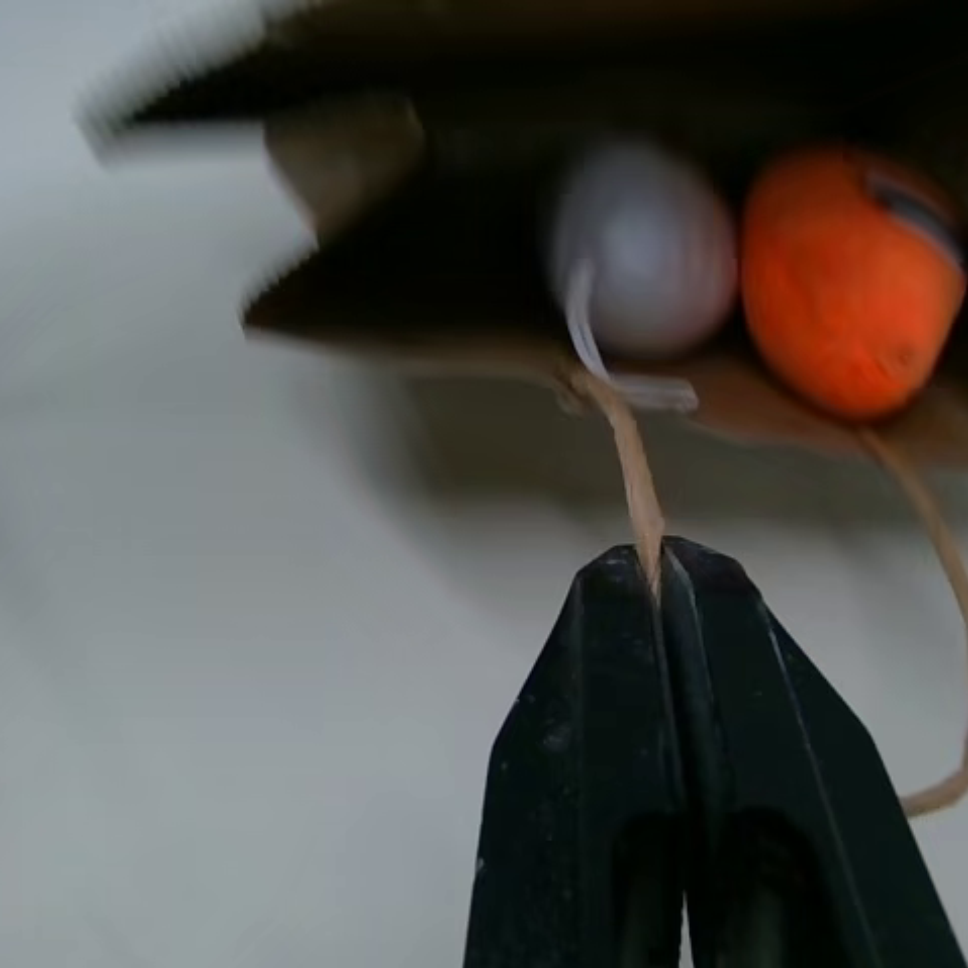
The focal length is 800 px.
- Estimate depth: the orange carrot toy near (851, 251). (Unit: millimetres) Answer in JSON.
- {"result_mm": 173}
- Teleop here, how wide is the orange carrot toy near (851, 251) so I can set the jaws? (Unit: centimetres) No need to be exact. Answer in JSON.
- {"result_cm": 5}
